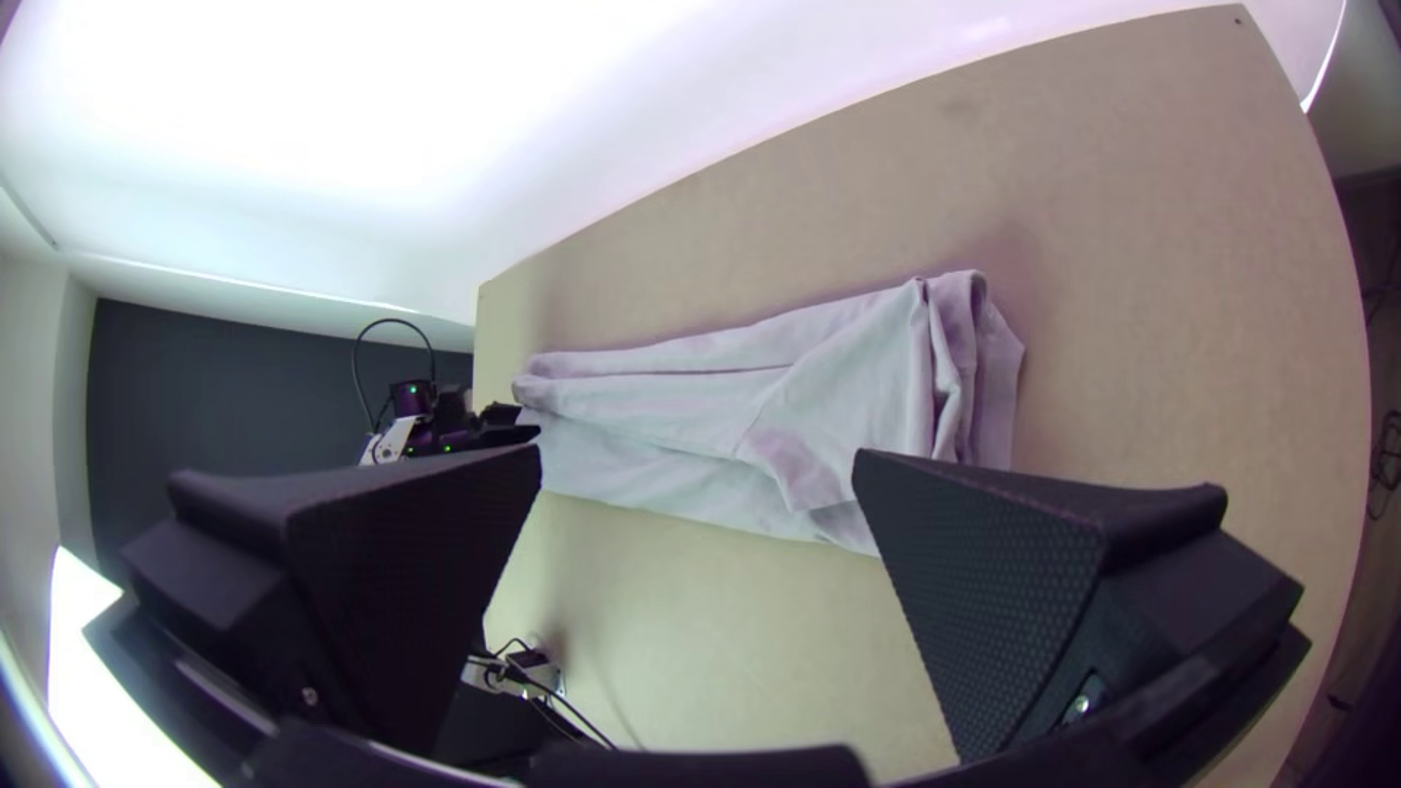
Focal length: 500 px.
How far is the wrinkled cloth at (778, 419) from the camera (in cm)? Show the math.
Real size ≈ 18.6 cm
Edge pixels: (759, 323), (802, 539)
Size in the image = √((802 - 759)² + (539 - 323)²) = 220 px
Distance from the camera = focal length · real size / size in the image = 500 · 18.6 / 220 = 42.3 cm
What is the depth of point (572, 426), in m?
0.622
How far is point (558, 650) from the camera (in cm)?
62.2
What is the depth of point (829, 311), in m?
0.380
